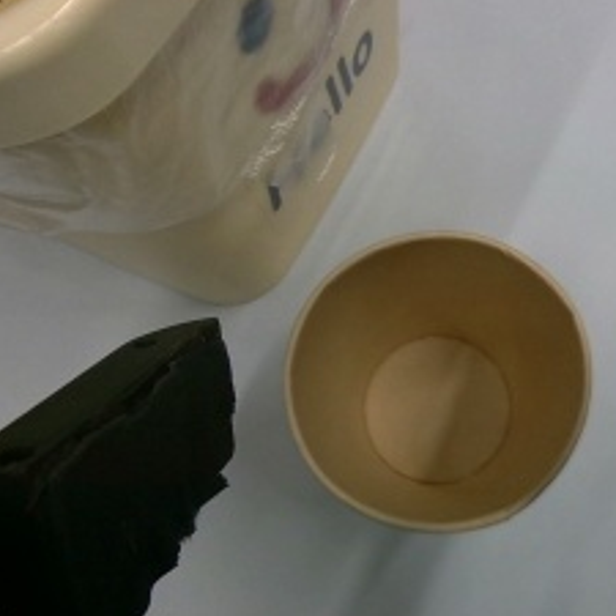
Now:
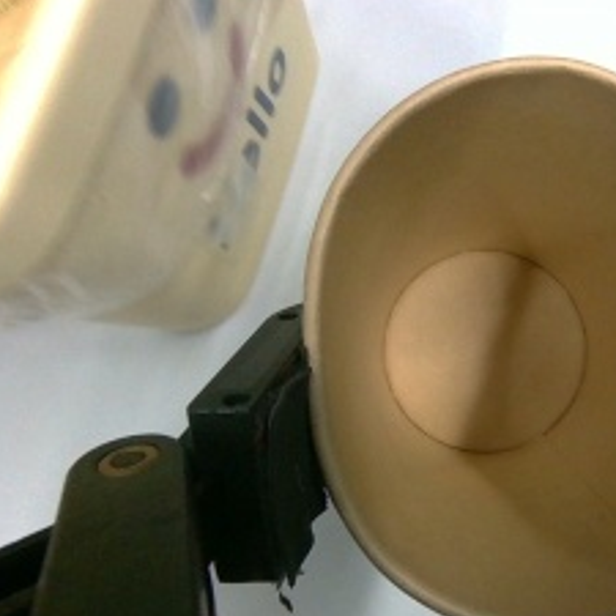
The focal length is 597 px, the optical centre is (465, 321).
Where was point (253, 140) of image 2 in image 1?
[326, 110]
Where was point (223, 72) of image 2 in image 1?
[317, 18]
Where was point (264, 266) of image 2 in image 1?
[306, 250]
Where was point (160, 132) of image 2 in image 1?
[247, 46]
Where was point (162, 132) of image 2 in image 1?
[249, 47]
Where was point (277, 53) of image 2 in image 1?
[366, 35]
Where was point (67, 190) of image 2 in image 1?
[146, 45]
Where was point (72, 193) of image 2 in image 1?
[150, 51]
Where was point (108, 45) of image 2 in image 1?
out of view
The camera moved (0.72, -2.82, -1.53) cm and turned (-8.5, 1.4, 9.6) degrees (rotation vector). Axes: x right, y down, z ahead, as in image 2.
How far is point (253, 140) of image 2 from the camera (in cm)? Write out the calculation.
In image 1: (326, 110)
Lens distortion: small
With the camera's turn undone = (326, 110) rotated by (8.5, -1.4, -9.6) degrees = (258, 33)
Disparity in y = 33 - 140 = -107 px
Pixels from centre = 33 - 321 = -288 px
Depth = (focal length × move down - pixels from centre × move ahead) / disparity = (597 × (-2.82) - (-288) × (-1.53)) / (-107) = (-1683.54 - 440.64) / (-107) = -2124.18 / (-107) = 19.9 cm
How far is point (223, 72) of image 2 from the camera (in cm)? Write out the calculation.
In image 1: (317, 18)
Lens distortion: small
With the camera's turn undone = (317, 18) rotated by (8.5, -1.4, -9.6) degrees = (226, -71)
Disparity in y = -71 - 72 = -143 px
Pixels from centre = -71 - 321 = -392 px
Depth = (focal length × move down - pixels from centre × move ahead) / disparity = (597 × (-2.82) - (-392) × (-1.53)) / (-143) = (-1683.54 - 599.76) / (-143) = -2283.3 / (-143) = 16.0 cm
